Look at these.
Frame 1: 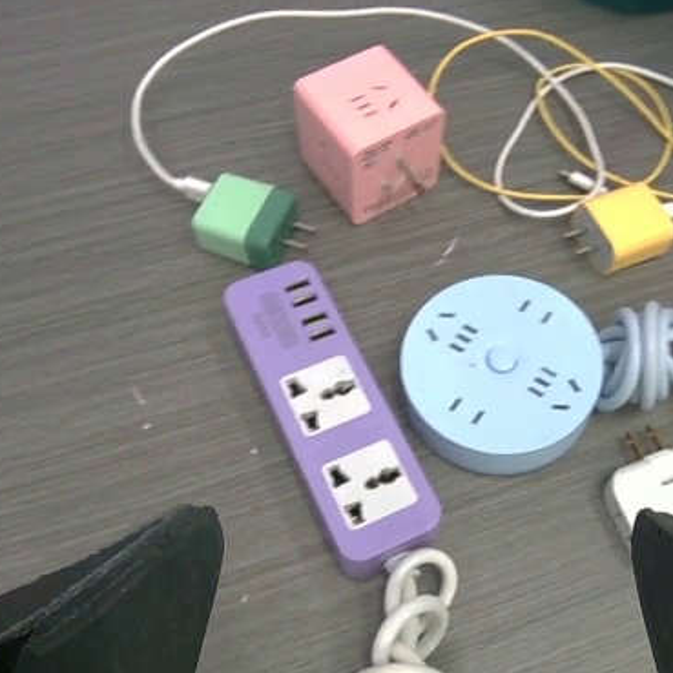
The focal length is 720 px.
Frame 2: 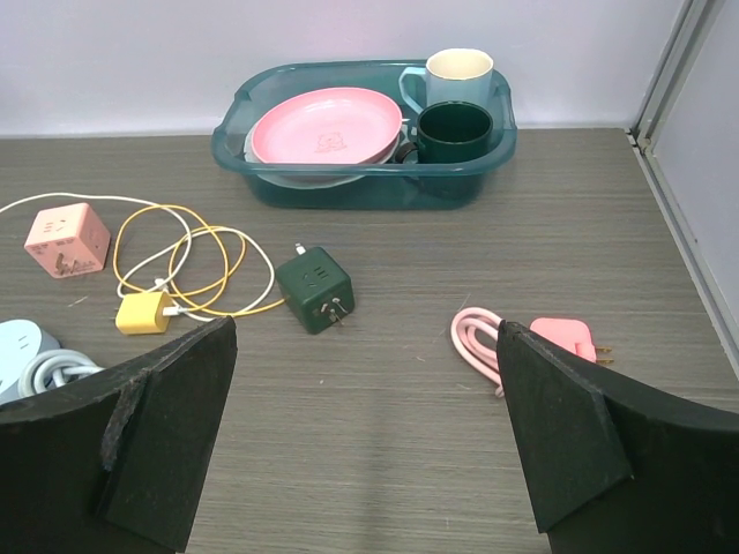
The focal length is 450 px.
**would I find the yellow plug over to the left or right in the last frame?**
Left.

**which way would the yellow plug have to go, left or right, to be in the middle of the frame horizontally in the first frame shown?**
Left.

